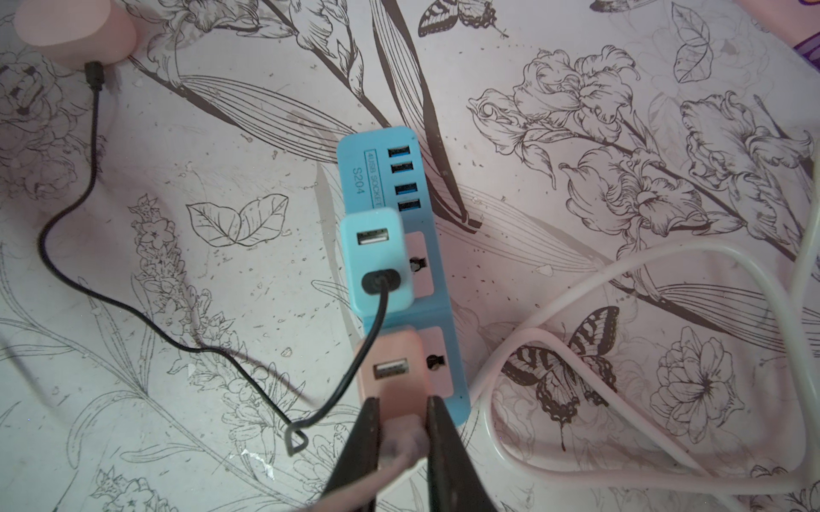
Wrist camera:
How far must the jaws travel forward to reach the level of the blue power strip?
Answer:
Approx. 0.110 meters.
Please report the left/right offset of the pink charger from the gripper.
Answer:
Left 0.207 meters.
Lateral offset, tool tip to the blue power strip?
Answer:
Left 0.015 meters.
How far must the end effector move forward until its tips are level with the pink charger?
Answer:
Approx. 0.156 meters.
